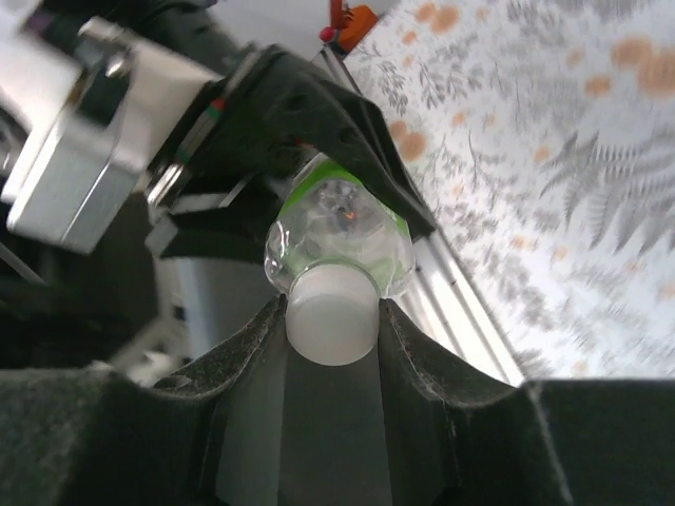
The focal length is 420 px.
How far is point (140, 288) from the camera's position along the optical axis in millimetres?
2803

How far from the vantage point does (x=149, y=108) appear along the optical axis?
14.0 centimetres

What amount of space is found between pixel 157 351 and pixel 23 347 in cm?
269.4

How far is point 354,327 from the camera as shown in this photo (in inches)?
5.49

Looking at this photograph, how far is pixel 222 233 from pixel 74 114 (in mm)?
88

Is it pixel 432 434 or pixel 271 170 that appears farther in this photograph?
pixel 271 170

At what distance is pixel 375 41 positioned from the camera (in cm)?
63.6

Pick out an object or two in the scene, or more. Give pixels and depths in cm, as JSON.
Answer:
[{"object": "green label", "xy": [333, 171], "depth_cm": 19.3}, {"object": "small white round plastic cap", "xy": [329, 330], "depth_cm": 14.0}]

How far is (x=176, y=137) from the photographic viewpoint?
165 millimetres

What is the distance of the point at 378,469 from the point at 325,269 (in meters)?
0.411

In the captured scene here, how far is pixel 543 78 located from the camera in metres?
0.449

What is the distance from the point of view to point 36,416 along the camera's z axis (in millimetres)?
33

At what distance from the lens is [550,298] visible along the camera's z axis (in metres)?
0.397

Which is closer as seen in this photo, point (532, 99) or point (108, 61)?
point (108, 61)

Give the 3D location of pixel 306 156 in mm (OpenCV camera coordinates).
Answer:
(-19, -53, 234)

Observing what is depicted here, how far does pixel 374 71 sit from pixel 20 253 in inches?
147.81

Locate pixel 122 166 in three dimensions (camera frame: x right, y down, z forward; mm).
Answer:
(-60, -24, 115)

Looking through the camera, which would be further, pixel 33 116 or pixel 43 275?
pixel 43 275
